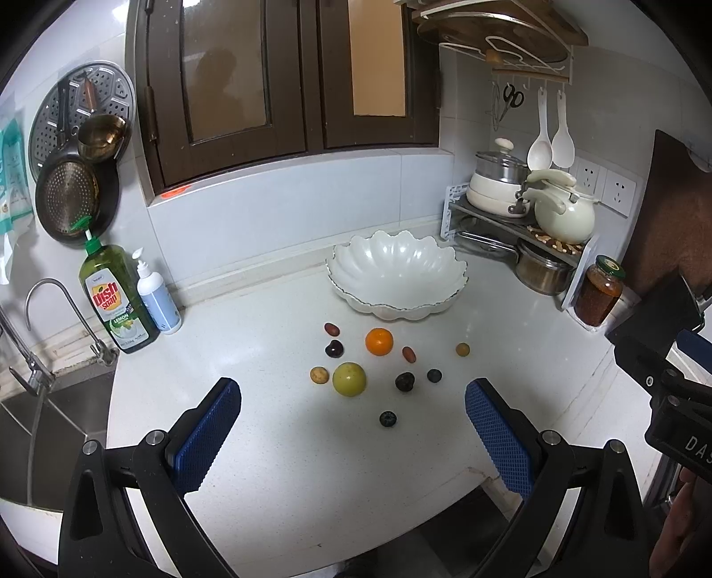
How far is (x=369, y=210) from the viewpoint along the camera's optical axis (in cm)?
65.5

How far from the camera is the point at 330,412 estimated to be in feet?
1.169

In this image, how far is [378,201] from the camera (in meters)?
0.652

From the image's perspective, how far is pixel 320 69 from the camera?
452mm

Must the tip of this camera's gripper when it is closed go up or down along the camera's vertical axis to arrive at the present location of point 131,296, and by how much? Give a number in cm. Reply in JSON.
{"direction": "up", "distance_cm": 4.5}

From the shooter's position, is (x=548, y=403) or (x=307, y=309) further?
(x=307, y=309)

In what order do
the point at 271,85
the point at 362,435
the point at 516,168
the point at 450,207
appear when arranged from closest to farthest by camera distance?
the point at 362,435
the point at 271,85
the point at 516,168
the point at 450,207

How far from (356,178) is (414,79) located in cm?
35.4

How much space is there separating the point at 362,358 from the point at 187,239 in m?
0.430

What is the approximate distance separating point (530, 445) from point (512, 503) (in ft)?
0.988

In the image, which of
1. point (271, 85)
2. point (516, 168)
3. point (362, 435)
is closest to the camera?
point (362, 435)

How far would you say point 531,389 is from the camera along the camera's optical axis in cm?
35.5

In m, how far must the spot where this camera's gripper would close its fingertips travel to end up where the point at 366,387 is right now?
0.274

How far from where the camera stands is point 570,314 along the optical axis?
480mm

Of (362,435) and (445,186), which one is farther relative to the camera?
(445,186)

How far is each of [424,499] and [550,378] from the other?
297mm

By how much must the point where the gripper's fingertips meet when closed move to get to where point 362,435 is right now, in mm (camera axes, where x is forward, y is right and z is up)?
(197, 13, -141)

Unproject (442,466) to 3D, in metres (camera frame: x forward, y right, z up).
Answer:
(0.283, 0.112, -0.206)

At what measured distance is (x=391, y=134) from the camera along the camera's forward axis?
2.042ft

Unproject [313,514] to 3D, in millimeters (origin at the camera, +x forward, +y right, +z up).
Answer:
(242, -45, -246)

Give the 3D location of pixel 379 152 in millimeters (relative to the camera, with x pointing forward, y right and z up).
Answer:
(607, 66, 373)

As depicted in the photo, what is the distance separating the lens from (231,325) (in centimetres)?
50.1

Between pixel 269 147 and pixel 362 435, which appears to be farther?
pixel 269 147

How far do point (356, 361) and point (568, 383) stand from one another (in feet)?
1.239

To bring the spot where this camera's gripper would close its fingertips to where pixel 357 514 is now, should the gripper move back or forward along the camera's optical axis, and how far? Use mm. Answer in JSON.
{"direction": "forward", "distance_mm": 112}

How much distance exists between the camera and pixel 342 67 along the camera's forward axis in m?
0.464

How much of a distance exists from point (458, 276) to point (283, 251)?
392mm
